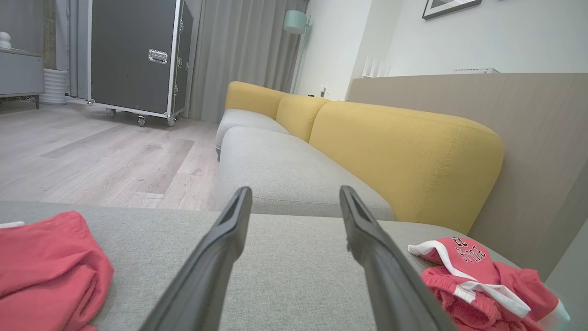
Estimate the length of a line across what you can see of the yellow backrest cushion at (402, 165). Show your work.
True size ≈ 41.5 cm
Edge pixels: (394, 212), (413, 110)
Size in pixels = √((413 - 394)² + (212 - 110)²) = 104 px
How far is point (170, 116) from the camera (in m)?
2.24
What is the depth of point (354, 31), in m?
1.87
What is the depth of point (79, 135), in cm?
159.5
